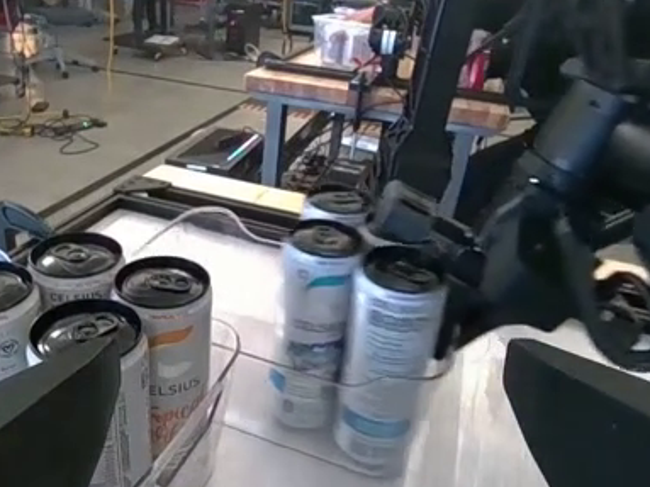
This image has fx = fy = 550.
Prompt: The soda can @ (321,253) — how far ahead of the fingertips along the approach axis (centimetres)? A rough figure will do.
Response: Approximately 24 centimetres.

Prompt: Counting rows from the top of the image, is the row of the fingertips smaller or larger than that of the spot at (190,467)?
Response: The row number is smaller for the fingertips.

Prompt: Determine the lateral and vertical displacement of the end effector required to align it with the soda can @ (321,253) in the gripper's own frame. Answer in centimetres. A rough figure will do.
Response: Move the gripper 2 centimetres right and 6 centimetres down.

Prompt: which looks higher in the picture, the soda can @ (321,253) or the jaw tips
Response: The soda can @ (321,253) is higher in the picture.

